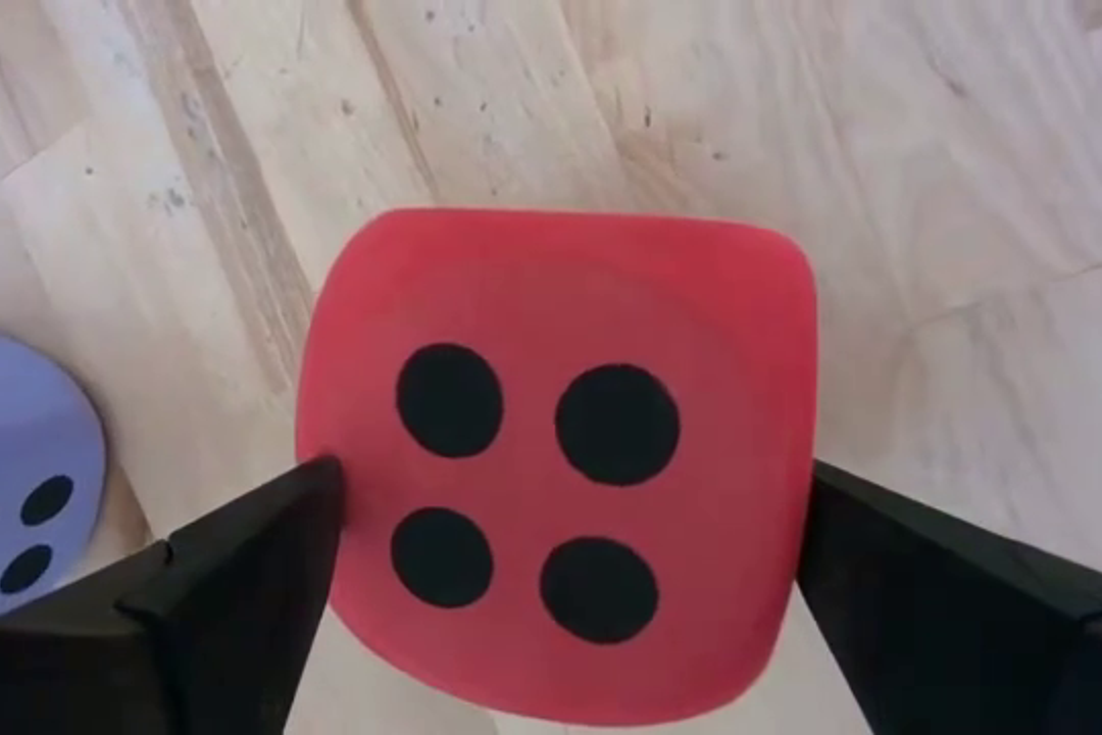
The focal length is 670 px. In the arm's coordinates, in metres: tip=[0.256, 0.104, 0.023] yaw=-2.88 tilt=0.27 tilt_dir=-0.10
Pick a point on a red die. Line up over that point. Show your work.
Red die: pixel (556, 460)
Going straight down, the gripper lands at: (557, 486)
Error right in the image ≈ 0.002 m
Error up in the image ≈ 0.011 m
Image right, in the arm's axes = (cos(yaw), sin(yaw)) = (cos(-2.88), sin(-2.88)) = (-0.966, -0.259)
Image up, in the arm's axes = (-sin(yaw), cos(yaw)) = (0.259, -0.966)
Move = error right × image right + error up × image up = 0.002 × (-0.966, -0.259) + 0.011 × (0.259, -0.966) = (0.001, -0.011) m
Goal = tip + move = (0.256, 0.104) + (0.001, -0.011) = (0.257, 0.093) m
Distance to move = √(0.001² + (-0.011)²) = 0.011 m
Lined up before the move (within 0.02 m)? 0.011 < 0.02, so yes
